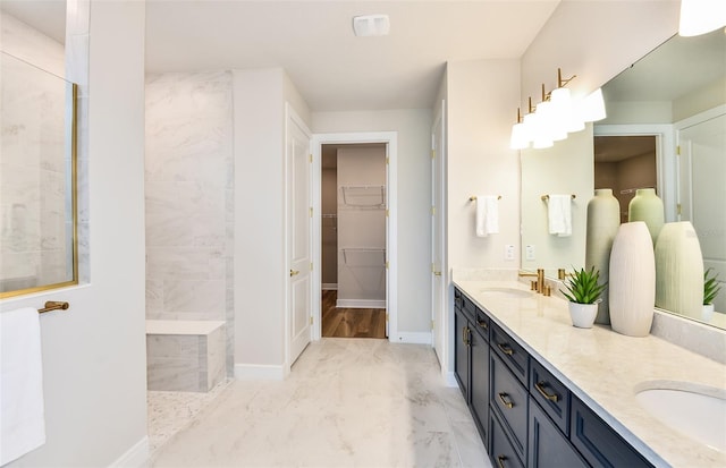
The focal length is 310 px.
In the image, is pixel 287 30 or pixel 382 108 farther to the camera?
pixel 382 108

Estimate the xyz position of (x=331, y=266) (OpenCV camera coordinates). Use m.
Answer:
(-0.67, 0.71, 6.77)

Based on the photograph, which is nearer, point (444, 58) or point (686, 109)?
point (686, 109)

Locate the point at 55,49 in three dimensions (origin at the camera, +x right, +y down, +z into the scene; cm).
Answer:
(-128, -77, 130)

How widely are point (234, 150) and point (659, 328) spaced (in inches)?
116

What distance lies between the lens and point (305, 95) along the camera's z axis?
3.25 meters

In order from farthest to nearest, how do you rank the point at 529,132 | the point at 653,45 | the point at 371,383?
the point at 371,383 > the point at 529,132 > the point at 653,45

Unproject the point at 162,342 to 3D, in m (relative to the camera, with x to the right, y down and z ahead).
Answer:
(-1.60, 0.87, 2.49)

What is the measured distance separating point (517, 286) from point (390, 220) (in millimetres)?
1589

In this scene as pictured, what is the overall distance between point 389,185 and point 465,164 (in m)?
1.18

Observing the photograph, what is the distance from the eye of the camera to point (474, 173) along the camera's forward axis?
2.53 metres

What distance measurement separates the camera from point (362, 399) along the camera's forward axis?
7.81 ft

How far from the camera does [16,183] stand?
118 cm

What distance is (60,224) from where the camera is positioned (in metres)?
1.33

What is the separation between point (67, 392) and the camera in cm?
130

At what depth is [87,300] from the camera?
1380 mm

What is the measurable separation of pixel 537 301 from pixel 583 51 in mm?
1428

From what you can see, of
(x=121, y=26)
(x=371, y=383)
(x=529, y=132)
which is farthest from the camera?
(x=371, y=383)

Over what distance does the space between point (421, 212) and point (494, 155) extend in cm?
119

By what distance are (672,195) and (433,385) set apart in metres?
2.09

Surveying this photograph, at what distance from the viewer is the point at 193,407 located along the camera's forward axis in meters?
2.30

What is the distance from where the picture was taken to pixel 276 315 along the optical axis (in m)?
2.71

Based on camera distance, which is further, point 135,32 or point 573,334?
point 135,32
